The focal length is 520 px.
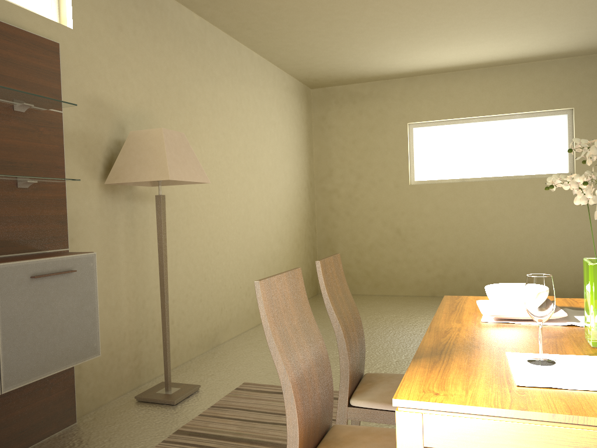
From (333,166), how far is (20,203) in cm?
515

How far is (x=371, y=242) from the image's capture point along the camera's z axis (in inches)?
287

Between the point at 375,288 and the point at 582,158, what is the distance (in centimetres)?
310

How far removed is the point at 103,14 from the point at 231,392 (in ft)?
8.80

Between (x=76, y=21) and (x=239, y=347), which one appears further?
(x=239, y=347)

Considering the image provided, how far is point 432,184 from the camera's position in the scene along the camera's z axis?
6977 millimetres

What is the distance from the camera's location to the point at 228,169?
506cm

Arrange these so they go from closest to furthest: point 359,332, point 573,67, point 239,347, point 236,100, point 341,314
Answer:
1. point 341,314
2. point 359,332
3. point 239,347
4. point 236,100
5. point 573,67

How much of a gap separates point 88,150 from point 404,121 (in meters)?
4.79

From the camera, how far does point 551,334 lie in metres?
1.67

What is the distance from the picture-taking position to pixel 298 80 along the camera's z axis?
6.99 meters

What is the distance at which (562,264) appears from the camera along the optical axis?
6.46m

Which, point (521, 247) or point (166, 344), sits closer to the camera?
point (166, 344)

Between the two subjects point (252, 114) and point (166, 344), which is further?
point (252, 114)

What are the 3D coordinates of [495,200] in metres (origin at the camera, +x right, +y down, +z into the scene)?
(2.56, -0.30, 6.71)

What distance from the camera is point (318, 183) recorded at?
24.7 feet

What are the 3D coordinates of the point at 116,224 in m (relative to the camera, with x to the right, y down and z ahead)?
(-1.24, 0.00, 3.53)

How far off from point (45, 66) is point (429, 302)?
17.0 feet

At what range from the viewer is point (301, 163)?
703 cm

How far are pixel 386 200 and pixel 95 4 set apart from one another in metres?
4.72

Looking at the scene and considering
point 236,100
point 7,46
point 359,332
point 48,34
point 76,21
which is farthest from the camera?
point 236,100

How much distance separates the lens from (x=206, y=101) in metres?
4.70

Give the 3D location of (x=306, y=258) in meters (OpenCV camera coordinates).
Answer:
(0.12, 0.47, 7.16)
